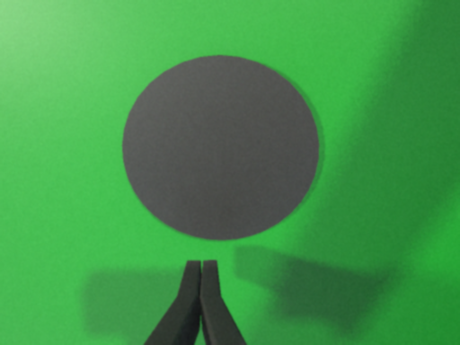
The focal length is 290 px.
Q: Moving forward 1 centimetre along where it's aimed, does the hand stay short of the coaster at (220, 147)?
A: yes
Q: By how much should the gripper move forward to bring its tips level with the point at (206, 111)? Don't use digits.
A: two centimetres
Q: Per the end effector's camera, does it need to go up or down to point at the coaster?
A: up
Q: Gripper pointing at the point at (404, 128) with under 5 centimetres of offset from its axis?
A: no
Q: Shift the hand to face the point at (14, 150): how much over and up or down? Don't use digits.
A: left: nine centimetres, up: six centimetres
